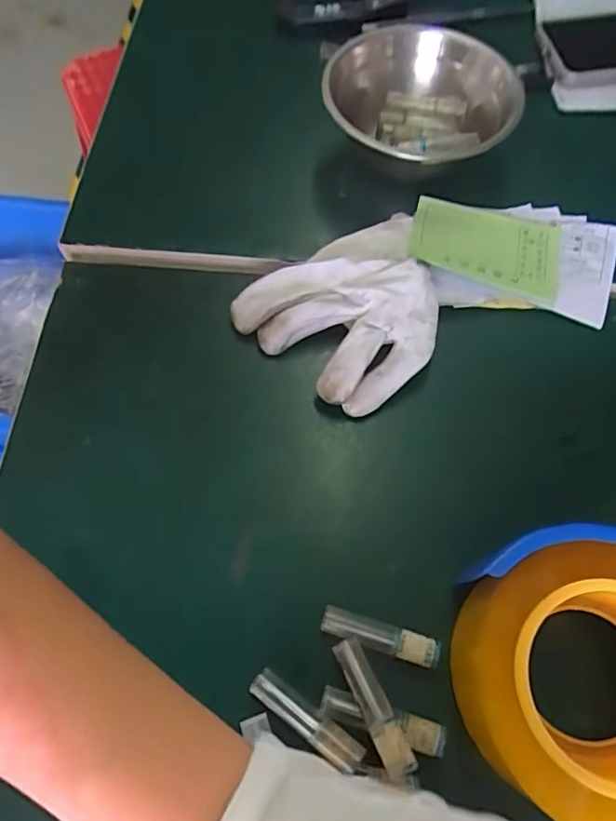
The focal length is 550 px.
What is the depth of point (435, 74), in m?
0.352
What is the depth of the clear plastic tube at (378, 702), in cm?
24.4
